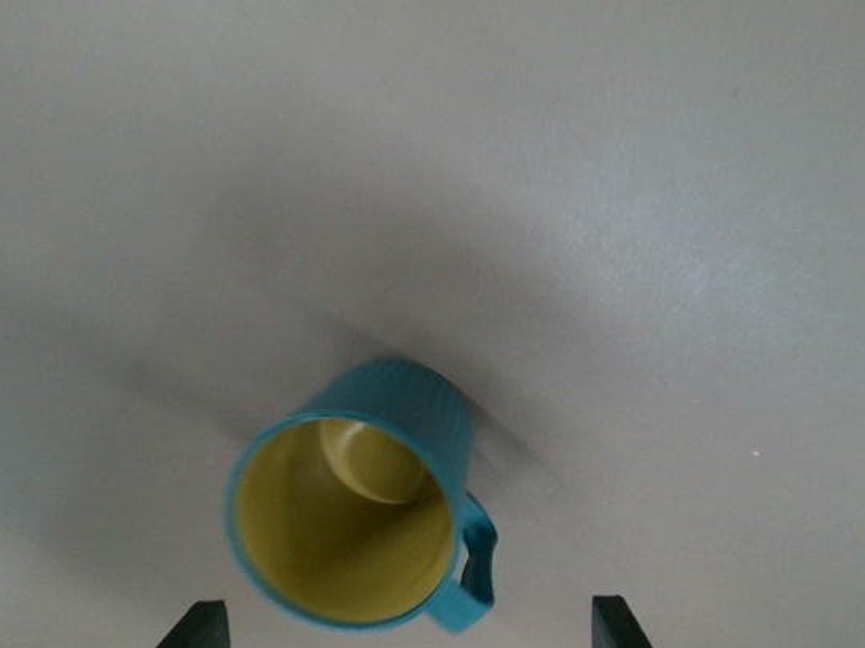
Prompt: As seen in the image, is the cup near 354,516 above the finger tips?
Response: yes

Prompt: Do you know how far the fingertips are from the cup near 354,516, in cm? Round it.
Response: 12 centimetres

